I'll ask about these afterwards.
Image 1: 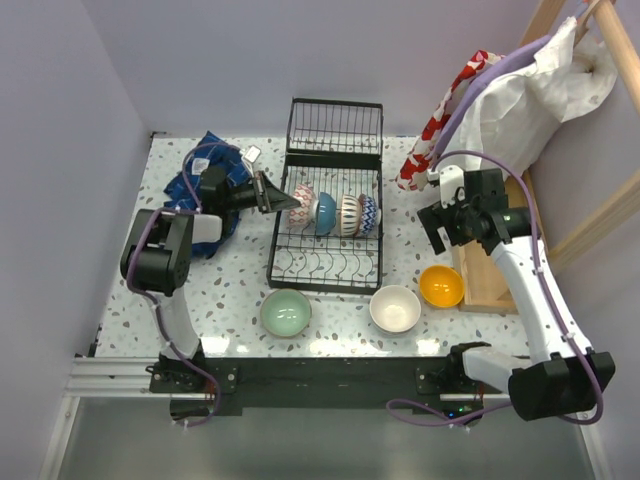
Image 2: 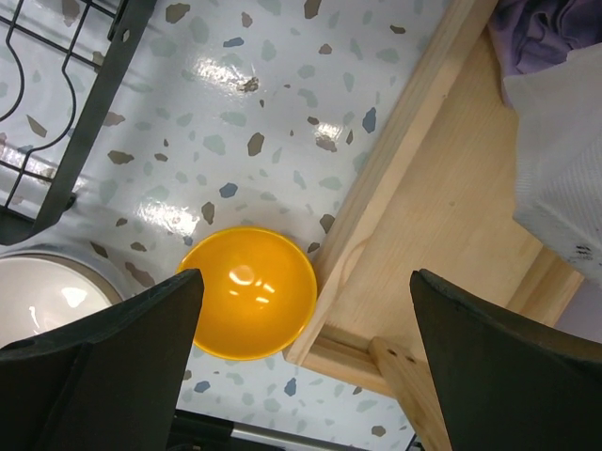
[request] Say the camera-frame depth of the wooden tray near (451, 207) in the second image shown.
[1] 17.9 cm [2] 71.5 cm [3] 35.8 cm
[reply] [3]
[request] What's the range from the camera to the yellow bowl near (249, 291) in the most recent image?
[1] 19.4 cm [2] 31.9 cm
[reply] [2]
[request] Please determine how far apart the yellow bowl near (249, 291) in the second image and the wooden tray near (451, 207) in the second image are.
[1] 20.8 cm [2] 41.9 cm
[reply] [1]
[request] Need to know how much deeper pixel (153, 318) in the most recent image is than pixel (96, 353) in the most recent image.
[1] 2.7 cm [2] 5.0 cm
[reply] [1]
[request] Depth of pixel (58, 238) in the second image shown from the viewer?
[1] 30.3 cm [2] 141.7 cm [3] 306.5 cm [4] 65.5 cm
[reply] [1]
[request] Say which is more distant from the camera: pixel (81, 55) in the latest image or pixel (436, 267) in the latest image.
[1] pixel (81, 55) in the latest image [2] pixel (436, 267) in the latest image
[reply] [2]
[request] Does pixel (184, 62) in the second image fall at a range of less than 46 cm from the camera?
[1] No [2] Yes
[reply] [2]
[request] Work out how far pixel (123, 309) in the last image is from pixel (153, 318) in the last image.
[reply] 0.8 cm
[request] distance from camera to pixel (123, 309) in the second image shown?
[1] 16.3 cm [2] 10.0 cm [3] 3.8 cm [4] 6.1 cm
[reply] [2]
